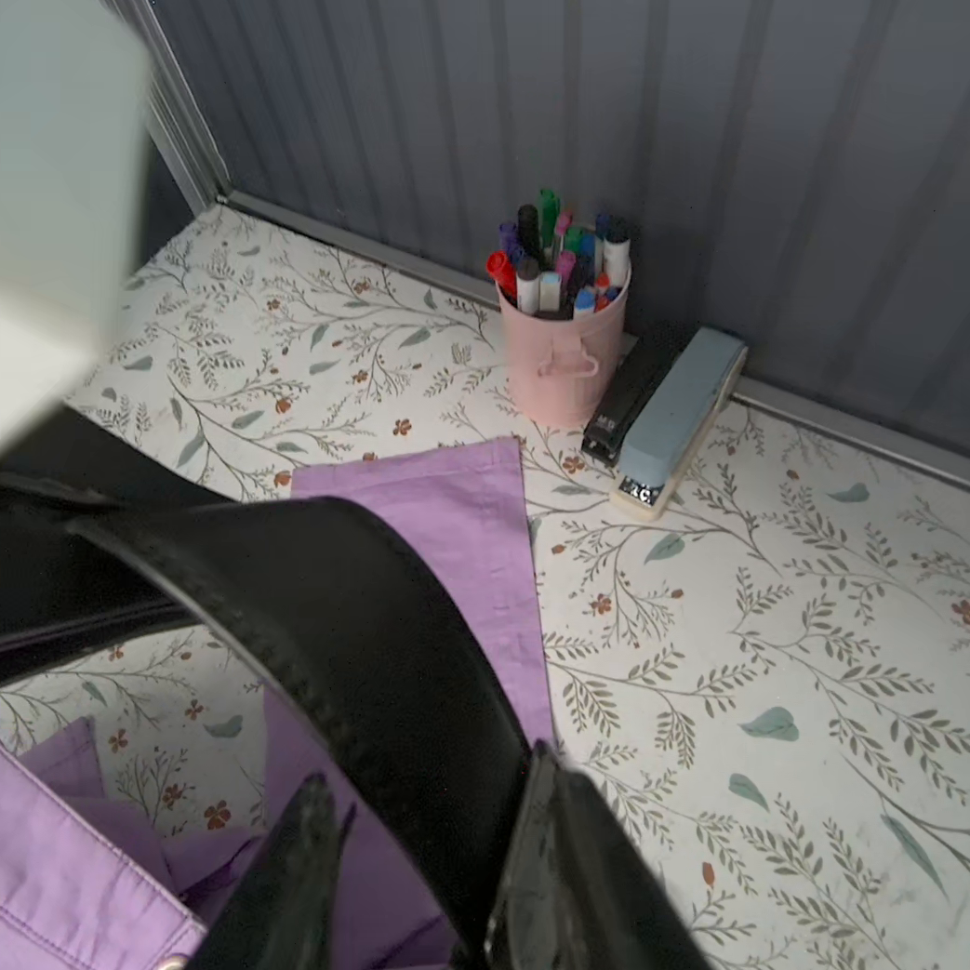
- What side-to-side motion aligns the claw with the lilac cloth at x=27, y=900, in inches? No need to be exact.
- left 7 inches
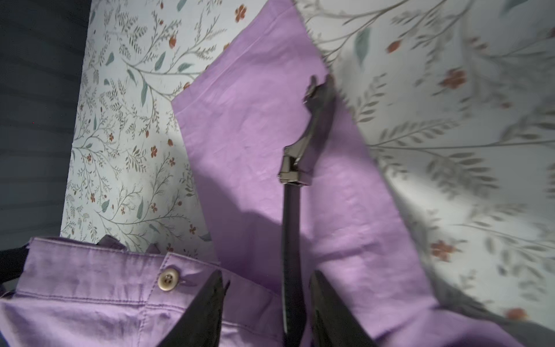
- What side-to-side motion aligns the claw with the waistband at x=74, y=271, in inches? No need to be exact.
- left 7 inches
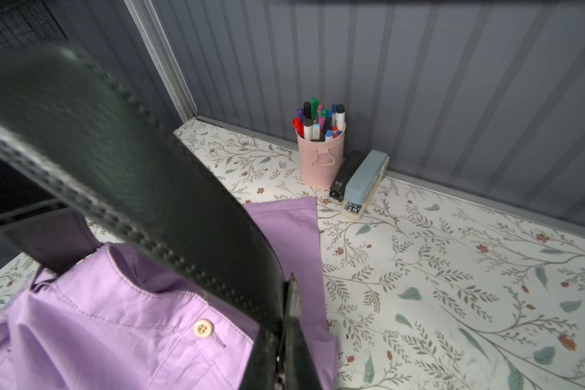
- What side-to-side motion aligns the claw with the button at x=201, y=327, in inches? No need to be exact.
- left 3 inches
